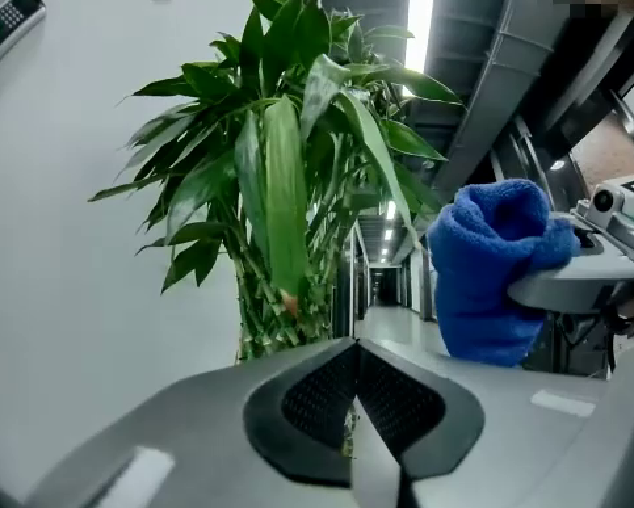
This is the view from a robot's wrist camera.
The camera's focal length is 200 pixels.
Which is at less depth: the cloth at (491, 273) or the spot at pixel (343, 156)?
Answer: The cloth at (491, 273) is nearer.
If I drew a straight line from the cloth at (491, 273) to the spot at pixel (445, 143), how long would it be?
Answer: I'd say 330.0 cm.
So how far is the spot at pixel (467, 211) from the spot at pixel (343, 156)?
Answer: I get 28.1 cm.
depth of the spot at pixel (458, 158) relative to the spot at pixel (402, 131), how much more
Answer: 183.9 cm more distance.
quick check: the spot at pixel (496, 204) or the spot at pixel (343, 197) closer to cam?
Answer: The spot at pixel (496, 204) sits closer.
